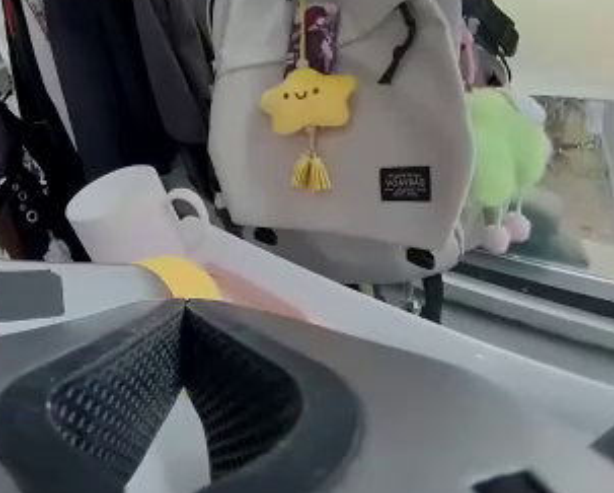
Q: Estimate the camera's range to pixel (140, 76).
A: 16.6 inches
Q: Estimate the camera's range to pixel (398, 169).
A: 10.7 inches
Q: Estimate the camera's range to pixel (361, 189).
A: 11.4 inches
